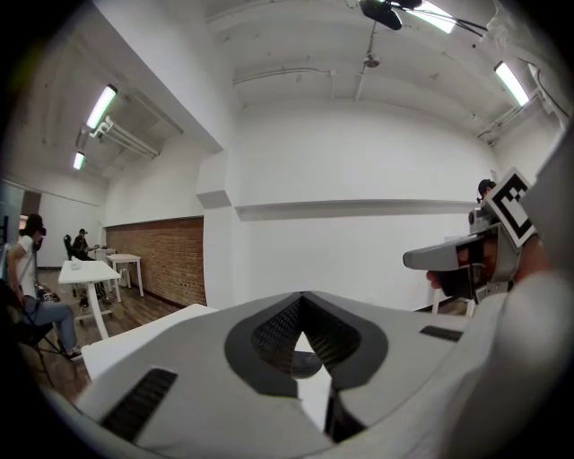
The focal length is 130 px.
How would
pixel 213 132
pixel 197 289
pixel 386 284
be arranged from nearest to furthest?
pixel 213 132
pixel 386 284
pixel 197 289

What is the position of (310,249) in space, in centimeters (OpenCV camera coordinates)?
(18.9, 21.5, 130.8)

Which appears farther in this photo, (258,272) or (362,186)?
(258,272)

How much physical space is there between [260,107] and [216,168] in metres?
1.053

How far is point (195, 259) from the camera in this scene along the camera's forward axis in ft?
4.850

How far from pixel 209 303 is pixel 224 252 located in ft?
2.017

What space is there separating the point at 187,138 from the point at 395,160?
2901 mm

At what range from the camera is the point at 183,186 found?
151.5cm

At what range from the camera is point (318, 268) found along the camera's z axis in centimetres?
128.0

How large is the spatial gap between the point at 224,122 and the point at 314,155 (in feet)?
3.384

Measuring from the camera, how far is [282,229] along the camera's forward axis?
4.477ft

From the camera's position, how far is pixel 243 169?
1.329 m

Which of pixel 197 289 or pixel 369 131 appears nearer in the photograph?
pixel 369 131

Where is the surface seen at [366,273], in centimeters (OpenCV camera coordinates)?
(74.7, 46.2, 121.4)

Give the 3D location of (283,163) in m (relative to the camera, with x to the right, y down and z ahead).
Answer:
(-0.076, -0.646, 1.281)

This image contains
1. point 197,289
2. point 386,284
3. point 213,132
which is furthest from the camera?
point 197,289

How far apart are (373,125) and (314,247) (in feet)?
5.149

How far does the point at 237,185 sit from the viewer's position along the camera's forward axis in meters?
1.325

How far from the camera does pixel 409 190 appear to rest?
111.4 cm

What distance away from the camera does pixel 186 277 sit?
1.474 meters

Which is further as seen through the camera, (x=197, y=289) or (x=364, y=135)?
(x=197, y=289)

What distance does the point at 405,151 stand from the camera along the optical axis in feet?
3.755

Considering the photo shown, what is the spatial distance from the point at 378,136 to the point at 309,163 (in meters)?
0.882
